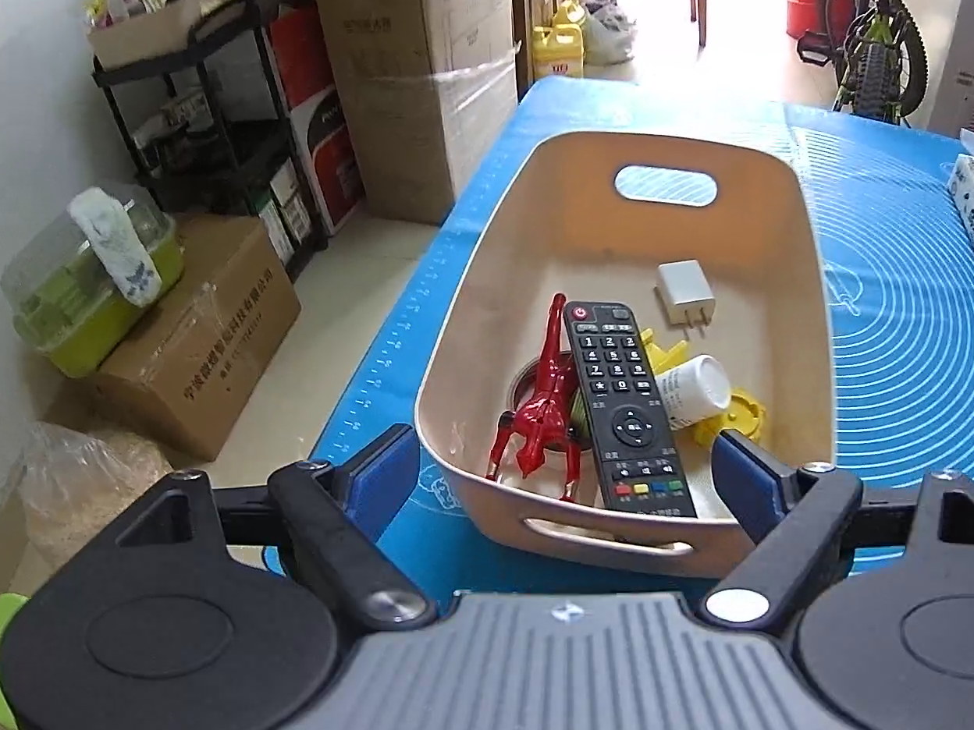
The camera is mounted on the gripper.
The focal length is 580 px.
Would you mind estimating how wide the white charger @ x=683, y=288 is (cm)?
~4.0 centimetres
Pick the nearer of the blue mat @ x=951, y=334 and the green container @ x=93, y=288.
The blue mat
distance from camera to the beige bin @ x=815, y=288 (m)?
~0.328 metres
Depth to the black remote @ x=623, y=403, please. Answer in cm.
~33.7 centimetres
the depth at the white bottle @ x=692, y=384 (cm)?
~33.7 centimetres
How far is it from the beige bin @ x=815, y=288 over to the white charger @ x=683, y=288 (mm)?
~135 millimetres
